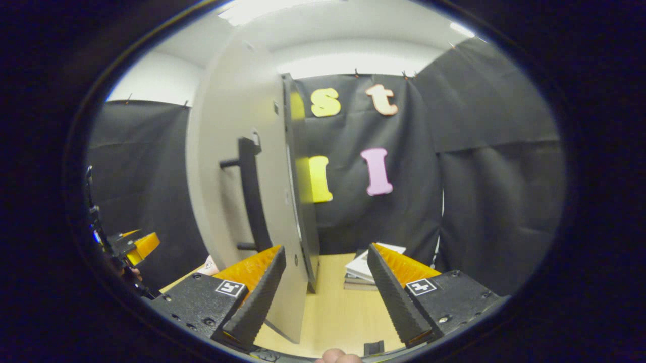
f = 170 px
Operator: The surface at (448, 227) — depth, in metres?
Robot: 0.798 m
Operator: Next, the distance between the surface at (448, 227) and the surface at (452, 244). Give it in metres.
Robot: 0.141 m
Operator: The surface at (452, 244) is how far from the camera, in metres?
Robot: 0.741 m
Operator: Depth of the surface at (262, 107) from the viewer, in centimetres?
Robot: 26.8 cm
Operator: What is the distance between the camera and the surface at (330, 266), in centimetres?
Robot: 69.9 cm
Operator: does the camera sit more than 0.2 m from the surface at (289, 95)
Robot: yes
